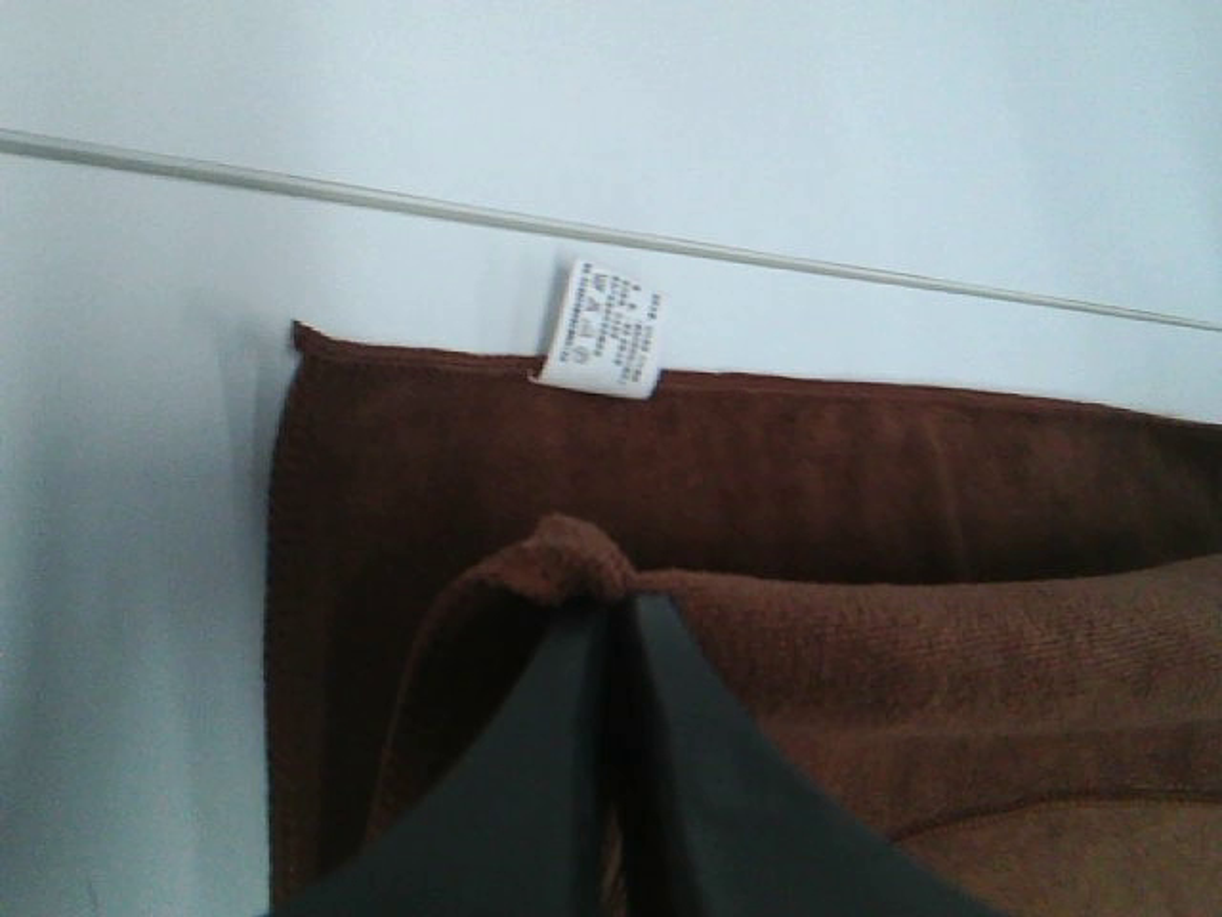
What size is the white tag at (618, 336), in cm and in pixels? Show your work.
Real size ≈ 2.5 cm
Edges: (553, 319), (657, 346)
Size in pixels = √((657 − 553)² + (346 − 319)²) = 107 px
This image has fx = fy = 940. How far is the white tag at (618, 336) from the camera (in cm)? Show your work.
Distance = focal length × real size / size in pixels = 940 × 2.5 / 107 = 22.0 cm
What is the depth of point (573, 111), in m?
0.236
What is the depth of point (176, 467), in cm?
16.9
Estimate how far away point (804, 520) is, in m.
0.237
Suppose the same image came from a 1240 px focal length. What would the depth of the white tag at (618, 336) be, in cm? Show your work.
Distance = focal length × real size / size in pixels = 1240 × 2.5 / 107 = 29.0 cm
